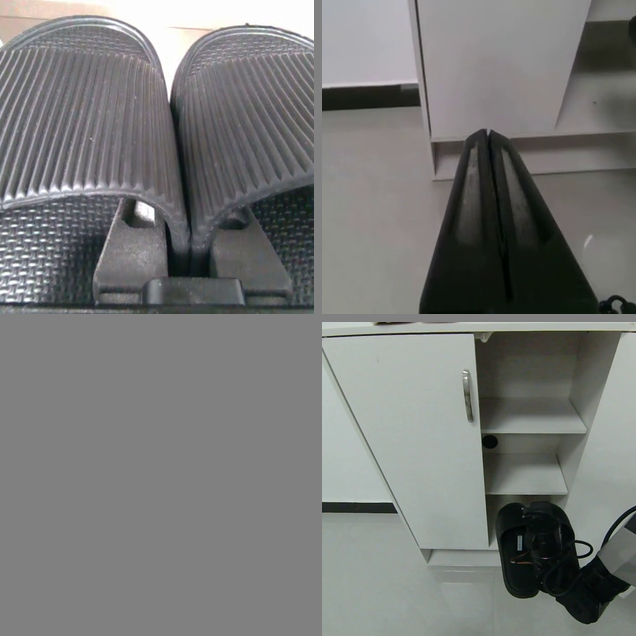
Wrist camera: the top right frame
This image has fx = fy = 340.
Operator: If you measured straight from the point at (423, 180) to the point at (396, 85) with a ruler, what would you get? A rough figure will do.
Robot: Straight line: 21 centimetres.
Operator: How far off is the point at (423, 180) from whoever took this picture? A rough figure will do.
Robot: Around 63 centimetres.
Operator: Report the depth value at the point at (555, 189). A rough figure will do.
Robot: I'd estimate 64 centimetres.
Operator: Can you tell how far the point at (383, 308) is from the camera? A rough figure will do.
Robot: Looks like 50 centimetres.
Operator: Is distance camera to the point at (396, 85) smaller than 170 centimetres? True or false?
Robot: true
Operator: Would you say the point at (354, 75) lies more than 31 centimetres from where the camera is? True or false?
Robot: true
